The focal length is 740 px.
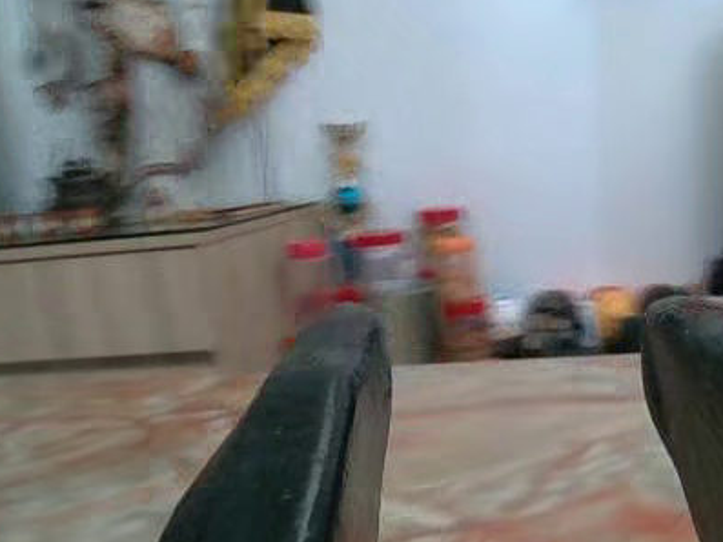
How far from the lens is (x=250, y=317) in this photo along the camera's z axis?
113.5 cm

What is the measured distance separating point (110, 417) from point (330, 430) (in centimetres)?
81.4

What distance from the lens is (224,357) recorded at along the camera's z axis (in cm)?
104.5

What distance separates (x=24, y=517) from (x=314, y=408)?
0.574 m

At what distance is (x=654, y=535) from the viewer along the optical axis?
1.390 feet

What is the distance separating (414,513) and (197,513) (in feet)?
1.487

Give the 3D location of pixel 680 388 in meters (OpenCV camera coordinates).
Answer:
(0.039, 0.015, 0.087)

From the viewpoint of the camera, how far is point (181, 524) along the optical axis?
63mm

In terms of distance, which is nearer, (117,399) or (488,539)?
(488,539)

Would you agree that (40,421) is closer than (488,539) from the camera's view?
No

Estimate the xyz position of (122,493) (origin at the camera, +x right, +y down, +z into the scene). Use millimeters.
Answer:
(-183, 172, 581)

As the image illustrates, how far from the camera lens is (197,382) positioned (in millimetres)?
879

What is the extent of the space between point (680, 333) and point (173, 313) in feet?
3.260

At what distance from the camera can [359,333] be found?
0.087m

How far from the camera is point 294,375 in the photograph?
0.077 m

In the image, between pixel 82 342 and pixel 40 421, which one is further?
pixel 82 342

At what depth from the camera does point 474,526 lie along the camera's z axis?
461 mm

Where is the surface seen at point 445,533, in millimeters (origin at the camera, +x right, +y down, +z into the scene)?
(53, 167, 458)

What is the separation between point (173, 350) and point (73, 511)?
1.617 feet

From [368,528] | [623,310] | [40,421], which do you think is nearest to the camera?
[368,528]

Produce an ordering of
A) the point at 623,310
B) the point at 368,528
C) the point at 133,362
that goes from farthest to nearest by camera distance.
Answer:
the point at 623,310 → the point at 133,362 → the point at 368,528

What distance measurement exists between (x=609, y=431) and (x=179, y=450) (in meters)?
0.380

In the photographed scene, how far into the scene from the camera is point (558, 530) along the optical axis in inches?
17.53
